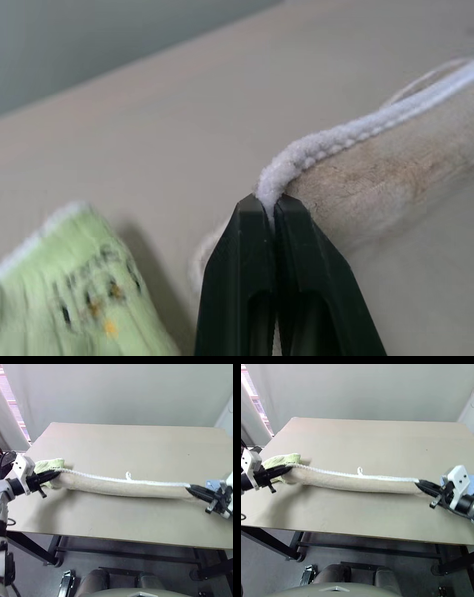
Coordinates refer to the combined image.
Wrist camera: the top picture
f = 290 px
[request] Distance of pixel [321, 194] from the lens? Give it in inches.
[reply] 4.0in
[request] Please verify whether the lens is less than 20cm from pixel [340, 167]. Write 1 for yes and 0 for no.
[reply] 1
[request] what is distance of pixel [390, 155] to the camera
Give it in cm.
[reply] 11.8cm
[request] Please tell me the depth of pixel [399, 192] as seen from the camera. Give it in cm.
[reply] 11.2cm
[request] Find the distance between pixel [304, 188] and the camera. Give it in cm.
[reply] 10.1cm
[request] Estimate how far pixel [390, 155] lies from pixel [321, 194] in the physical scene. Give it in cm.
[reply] 3.9cm
